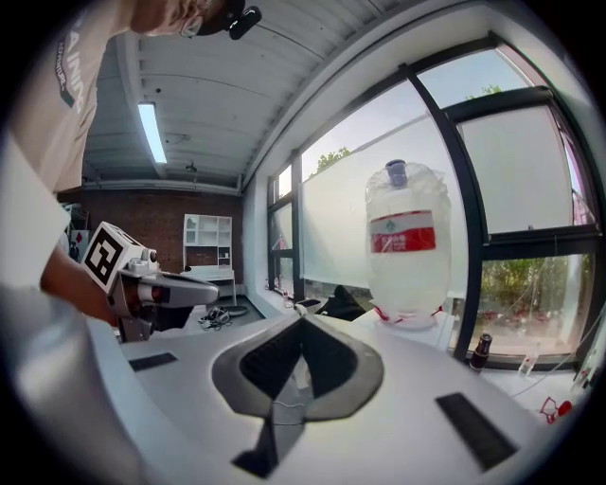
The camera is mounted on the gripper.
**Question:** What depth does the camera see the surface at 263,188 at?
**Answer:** The surface at 263,188 is at a depth of 103.8 inches.

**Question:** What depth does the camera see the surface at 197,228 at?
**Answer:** The surface at 197,228 is at a depth of 101.0 inches.

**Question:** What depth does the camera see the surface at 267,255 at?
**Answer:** The surface at 267,255 is at a depth of 102.7 inches.

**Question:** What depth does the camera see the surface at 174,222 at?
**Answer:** The surface at 174,222 is at a depth of 98.9 inches.

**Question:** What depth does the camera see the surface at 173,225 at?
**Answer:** The surface at 173,225 is at a depth of 98.3 inches.

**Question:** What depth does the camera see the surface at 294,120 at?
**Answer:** The surface at 294,120 is at a depth of 56.4 inches.

